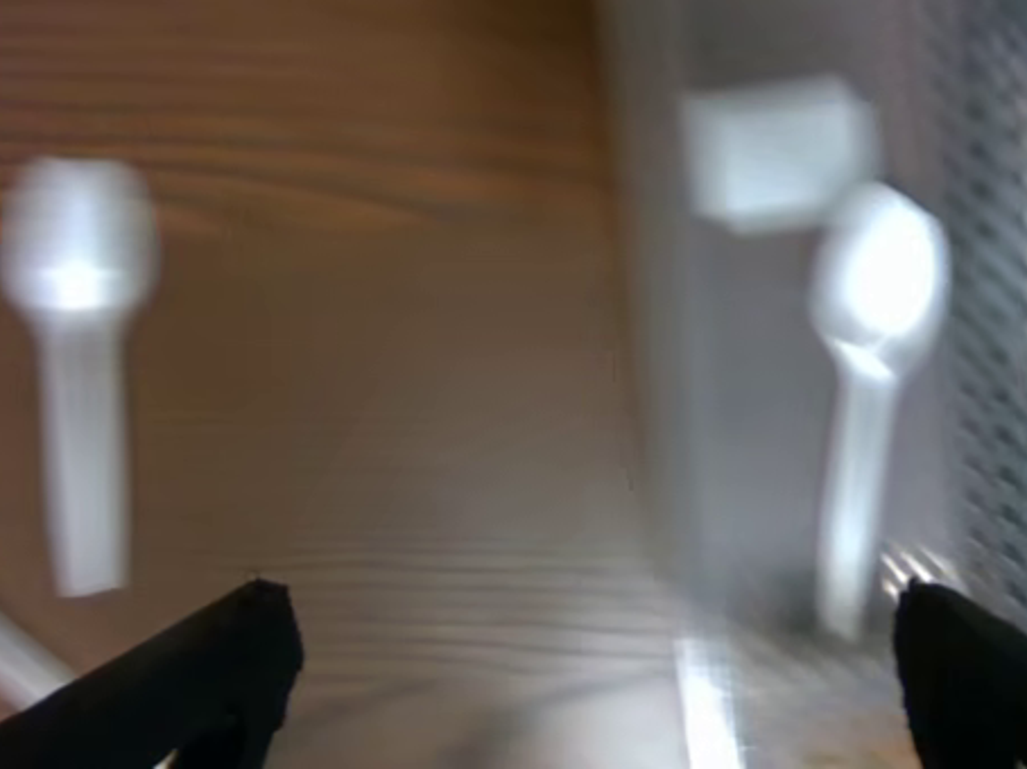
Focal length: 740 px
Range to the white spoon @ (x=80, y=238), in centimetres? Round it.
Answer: approximately 28 centimetres
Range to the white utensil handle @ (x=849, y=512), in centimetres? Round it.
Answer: approximately 29 centimetres
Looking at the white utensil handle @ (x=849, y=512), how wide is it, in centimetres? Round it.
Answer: approximately 2 centimetres
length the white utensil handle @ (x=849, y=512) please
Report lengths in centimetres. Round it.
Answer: approximately 10 centimetres
